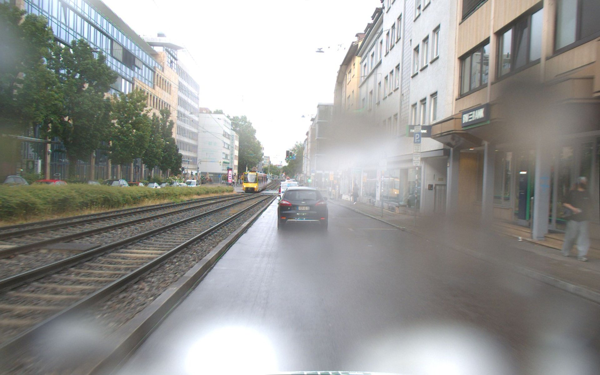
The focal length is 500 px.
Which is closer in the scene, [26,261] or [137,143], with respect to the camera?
[26,261]

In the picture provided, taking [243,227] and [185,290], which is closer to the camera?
[185,290]

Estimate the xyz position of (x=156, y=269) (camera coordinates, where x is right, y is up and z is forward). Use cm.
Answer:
(-269, -146, 912)

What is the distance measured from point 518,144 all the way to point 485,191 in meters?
1.85

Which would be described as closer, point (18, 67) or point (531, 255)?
point (531, 255)

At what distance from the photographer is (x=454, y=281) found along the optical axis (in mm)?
8339

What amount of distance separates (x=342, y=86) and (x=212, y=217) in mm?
51974

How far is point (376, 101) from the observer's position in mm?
39401

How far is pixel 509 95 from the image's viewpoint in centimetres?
1485

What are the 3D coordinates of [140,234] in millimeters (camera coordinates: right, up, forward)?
(-4874, -1404, 14912)

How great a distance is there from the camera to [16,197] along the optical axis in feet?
50.9

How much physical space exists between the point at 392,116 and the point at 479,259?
21.2 meters

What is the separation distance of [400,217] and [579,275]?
1629cm

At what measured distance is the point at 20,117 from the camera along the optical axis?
2815 centimetres

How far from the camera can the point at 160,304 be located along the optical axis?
5.87m

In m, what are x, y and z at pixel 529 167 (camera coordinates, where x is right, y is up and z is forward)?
(6.94, 0.52, 15.60)

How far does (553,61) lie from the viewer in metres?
12.9

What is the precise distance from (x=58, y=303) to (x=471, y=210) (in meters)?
17.1

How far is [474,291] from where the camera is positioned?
7.48m

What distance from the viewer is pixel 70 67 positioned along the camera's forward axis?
3792 cm

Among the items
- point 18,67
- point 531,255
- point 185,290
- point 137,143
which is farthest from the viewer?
point 137,143

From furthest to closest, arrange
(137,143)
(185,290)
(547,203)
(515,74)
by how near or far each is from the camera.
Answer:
(137,143), (515,74), (547,203), (185,290)

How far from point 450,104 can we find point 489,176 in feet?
15.6
